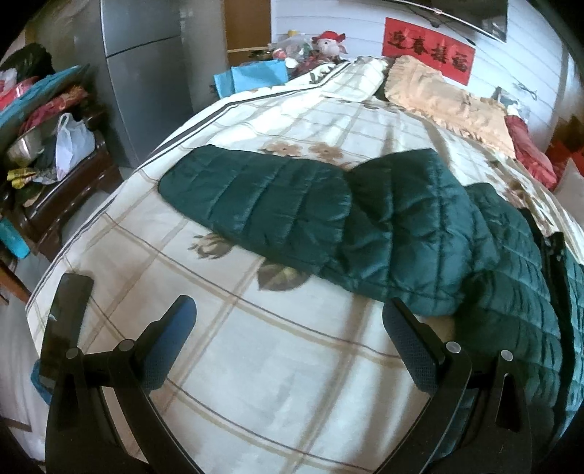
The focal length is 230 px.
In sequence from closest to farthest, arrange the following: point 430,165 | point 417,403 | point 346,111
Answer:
point 417,403, point 430,165, point 346,111

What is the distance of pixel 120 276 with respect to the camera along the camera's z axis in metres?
0.193

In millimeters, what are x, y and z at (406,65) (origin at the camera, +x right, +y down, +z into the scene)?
(519, -763, 665)

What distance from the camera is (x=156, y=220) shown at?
24.4 centimetres

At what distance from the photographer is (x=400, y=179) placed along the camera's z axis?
19.4 cm

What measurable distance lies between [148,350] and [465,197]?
267mm

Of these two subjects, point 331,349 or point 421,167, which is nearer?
point 331,349

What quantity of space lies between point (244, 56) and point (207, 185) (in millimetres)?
1369

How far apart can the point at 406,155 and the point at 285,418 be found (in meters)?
0.262

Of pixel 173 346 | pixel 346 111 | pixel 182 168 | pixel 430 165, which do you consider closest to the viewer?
pixel 173 346

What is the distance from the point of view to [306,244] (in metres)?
0.196

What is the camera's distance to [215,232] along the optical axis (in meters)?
0.231

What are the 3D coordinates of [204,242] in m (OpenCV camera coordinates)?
(-0.088, 0.004, 0.225)

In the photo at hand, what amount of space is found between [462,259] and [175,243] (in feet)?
0.941

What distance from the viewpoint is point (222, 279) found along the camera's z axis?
0.198 meters

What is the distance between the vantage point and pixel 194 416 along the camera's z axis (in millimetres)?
119

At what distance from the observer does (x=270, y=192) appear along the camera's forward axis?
23.5cm

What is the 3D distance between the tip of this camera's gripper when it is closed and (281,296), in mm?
60

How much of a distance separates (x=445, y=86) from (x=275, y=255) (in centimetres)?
106.2

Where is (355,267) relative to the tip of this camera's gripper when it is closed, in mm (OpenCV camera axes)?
(54, -11, 44)

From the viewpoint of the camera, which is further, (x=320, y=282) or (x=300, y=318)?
(x=320, y=282)

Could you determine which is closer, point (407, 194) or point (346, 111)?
point (407, 194)

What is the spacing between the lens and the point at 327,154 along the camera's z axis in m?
0.336

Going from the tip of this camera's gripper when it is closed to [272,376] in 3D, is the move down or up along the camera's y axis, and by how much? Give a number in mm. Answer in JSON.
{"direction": "down", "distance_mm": 68}

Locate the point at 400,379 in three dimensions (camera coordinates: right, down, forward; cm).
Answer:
(8.7, 10.9, 13.4)

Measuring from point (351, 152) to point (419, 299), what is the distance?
269mm

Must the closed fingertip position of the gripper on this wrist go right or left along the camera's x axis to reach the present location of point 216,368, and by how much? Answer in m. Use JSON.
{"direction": "left", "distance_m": 0.056}
